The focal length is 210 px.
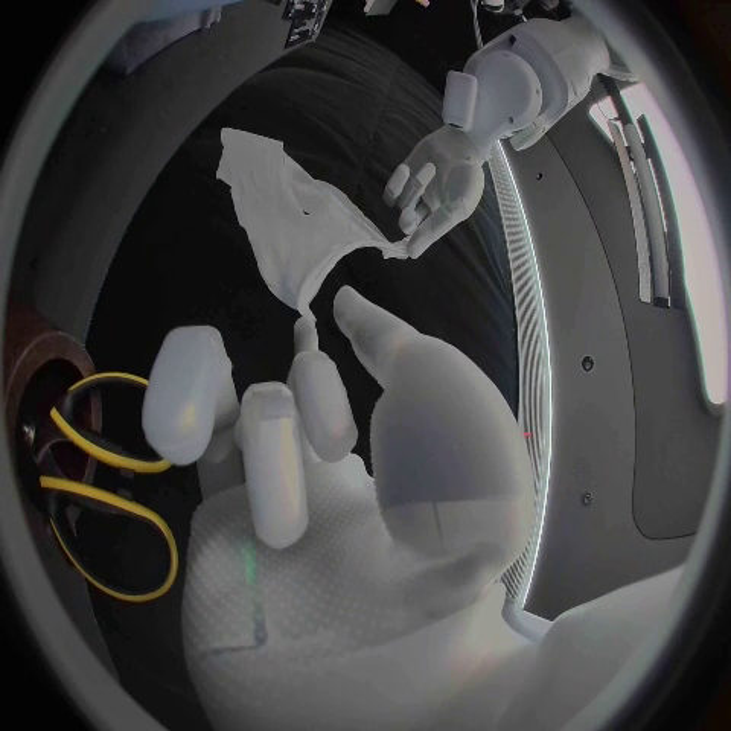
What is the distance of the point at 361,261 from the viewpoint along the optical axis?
607mm

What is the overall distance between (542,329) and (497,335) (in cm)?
40.8

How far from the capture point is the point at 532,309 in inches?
43.67

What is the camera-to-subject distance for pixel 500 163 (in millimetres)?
1307

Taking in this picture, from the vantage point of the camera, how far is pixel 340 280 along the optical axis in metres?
0.57

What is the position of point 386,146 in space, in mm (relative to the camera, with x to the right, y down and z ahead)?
(115, -765, 697)

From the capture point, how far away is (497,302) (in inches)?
42.66

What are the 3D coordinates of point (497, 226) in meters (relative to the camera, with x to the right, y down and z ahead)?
(1.068, -0.865, 1.239)

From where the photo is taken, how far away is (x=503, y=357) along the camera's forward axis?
1077 mm

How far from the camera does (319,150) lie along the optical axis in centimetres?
54.3

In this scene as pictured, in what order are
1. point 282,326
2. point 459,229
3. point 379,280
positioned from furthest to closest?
point 459,229 → point 379,280 → point 282,326

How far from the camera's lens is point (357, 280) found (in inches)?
23.46

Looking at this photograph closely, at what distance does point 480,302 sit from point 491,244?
47.8 cm

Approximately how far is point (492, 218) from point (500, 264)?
329mm

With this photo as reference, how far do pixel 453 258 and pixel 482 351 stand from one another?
0.40 meters

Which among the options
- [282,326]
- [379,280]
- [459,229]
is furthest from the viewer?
[459,229]

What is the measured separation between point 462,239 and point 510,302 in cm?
65.0

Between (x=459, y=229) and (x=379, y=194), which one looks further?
(x=459, y=229)

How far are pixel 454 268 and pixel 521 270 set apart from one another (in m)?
0.85

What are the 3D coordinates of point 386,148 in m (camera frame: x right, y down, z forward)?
(0.115, -0.756, 0.697)

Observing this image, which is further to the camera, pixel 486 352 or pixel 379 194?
pixel 486 352

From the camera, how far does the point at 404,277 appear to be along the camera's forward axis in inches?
27.33
